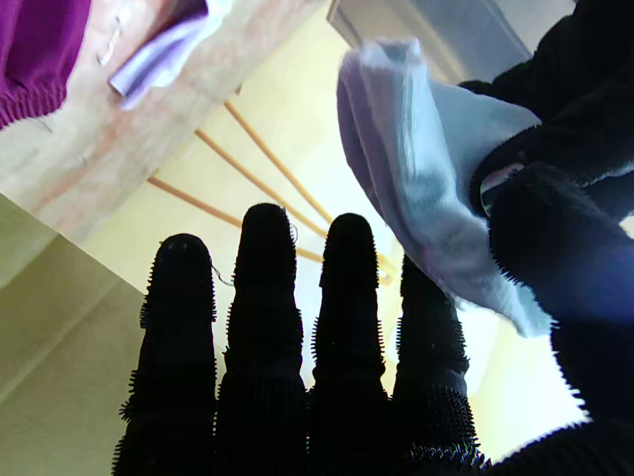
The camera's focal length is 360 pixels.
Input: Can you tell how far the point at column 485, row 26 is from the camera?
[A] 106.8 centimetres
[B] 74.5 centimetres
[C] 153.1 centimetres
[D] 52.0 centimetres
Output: [B]
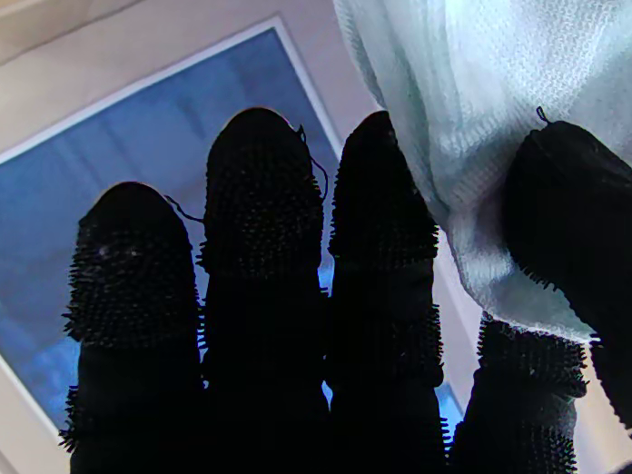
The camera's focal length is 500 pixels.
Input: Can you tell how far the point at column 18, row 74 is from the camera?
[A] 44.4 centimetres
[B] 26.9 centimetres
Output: [B]
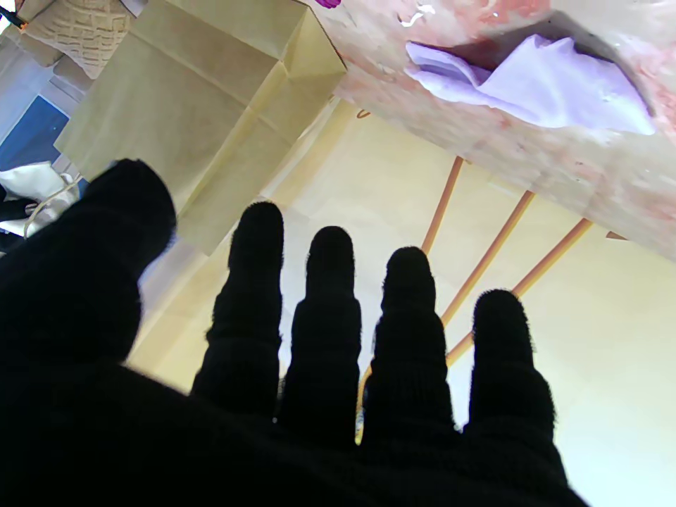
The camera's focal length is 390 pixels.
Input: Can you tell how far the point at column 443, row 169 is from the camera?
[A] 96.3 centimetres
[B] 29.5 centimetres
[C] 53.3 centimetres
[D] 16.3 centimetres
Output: [C]
